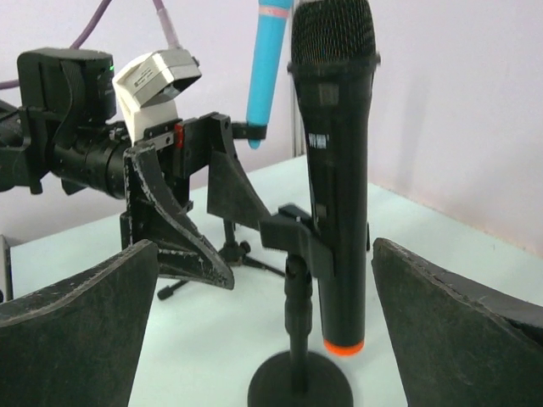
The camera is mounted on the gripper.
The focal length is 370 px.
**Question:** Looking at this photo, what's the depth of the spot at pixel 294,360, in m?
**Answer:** It's roughly 0.346 m from the lens.

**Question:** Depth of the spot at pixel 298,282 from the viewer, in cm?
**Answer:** Its depth is about 29.2 cm.

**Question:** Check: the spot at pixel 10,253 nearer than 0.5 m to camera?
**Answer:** No.

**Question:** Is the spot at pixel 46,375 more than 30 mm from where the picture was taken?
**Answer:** Yes.

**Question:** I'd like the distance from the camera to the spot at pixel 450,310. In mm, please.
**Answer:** Estimated at 89 mm.

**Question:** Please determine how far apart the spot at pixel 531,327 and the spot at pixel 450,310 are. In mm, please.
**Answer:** It's about 26 mm.

